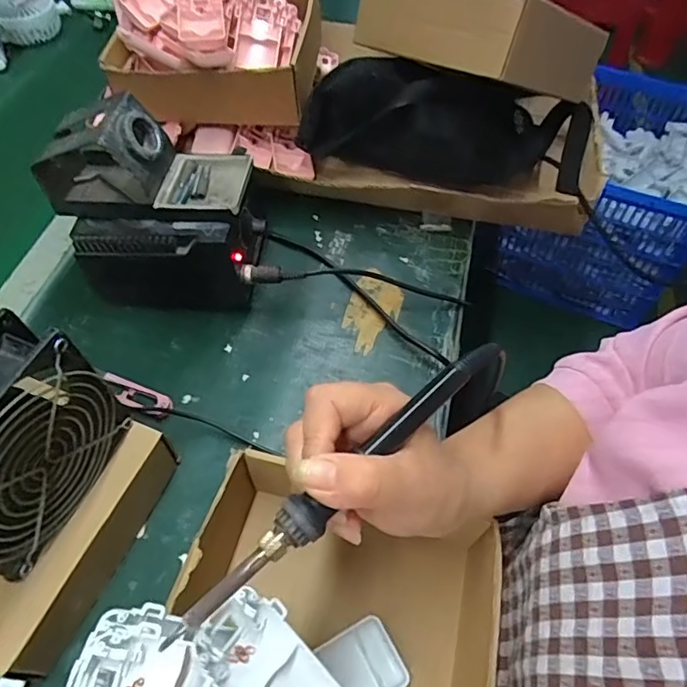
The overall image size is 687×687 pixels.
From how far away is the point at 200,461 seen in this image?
437 millimetres

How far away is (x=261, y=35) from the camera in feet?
1.89

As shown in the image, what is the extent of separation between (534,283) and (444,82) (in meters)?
0.95

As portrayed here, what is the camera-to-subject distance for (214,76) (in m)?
0.55

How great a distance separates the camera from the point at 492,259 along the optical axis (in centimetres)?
140.4

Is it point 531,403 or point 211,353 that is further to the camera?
point 211,353

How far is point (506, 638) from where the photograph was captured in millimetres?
336

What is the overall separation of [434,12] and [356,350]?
326mm

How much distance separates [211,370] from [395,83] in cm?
34.7

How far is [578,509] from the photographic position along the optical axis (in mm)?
283

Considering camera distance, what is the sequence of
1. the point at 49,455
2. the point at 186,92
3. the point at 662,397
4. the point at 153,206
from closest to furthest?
the point at 662,397, the point at 49,455, the point at 153,206, the point at 186,92

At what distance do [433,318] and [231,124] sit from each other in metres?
0.33

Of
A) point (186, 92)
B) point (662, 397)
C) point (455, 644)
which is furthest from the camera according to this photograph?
point (186, 92)

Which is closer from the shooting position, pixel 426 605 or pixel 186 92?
pixel 426 605

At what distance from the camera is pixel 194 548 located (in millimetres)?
325

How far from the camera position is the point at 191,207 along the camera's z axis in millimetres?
448

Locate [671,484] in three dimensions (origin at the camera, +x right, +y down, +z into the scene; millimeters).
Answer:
(147, 63, 242)

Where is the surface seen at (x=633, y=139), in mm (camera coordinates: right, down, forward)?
(733, -517, 1371)

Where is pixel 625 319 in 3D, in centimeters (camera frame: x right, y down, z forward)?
(71.8, -6.1, 138.2)

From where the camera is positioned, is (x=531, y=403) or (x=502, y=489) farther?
(x=531, y=403)

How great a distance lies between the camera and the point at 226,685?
25.7 cm

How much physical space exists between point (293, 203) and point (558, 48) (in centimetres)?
30.4

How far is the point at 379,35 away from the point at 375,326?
32.1cm
